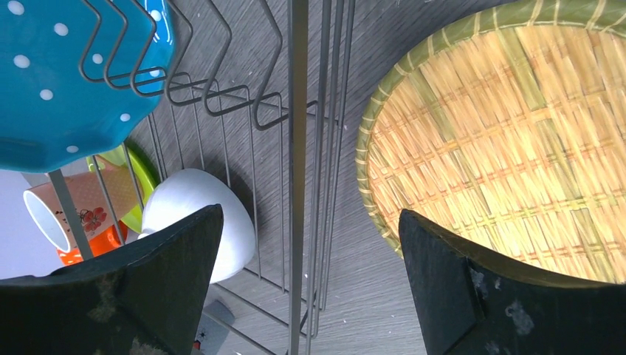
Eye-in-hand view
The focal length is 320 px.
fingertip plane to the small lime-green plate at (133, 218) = 15.9 cm
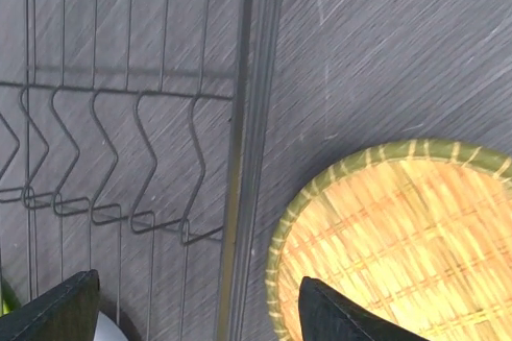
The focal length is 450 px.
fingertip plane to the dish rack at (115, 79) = 23.6 cm
